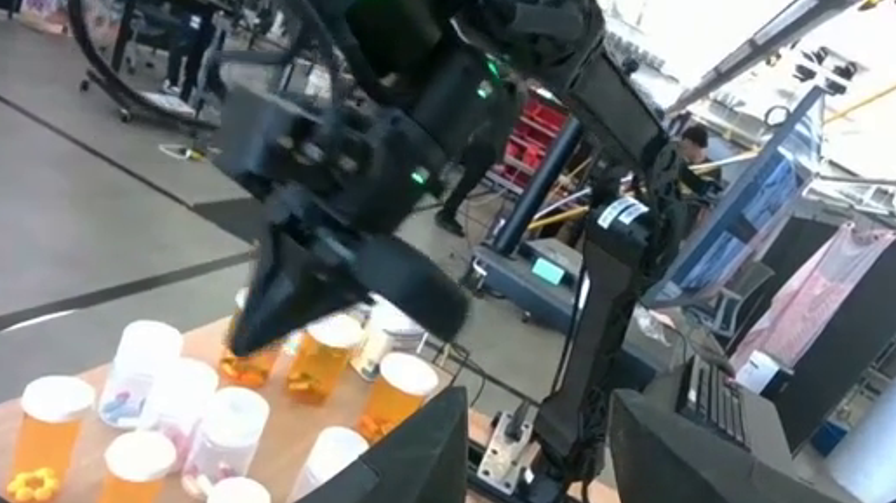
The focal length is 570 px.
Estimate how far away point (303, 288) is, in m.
0.30
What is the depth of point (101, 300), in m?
2.06
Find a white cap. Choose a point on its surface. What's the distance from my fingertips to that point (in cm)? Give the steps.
Where the fingertips would meet: pixel (542, 412), depth ≈ 11.0 cm
White cap: pixel (58, 395), depth ≈ 26.6 cm
Forward = object depth - fingertip depth = 26.6 - 11.0 = 15.6 cm
Right of the fingertips ≈ -21.6 cm
Down from the fingertips ≈ 2.0 cm
Distance = sqrt(forward^2 + right^2 + down^2) = sqrt(15.6^2 + (-21.6)^2 + 2.0^2) = 26.7 cm
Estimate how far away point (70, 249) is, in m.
2.23
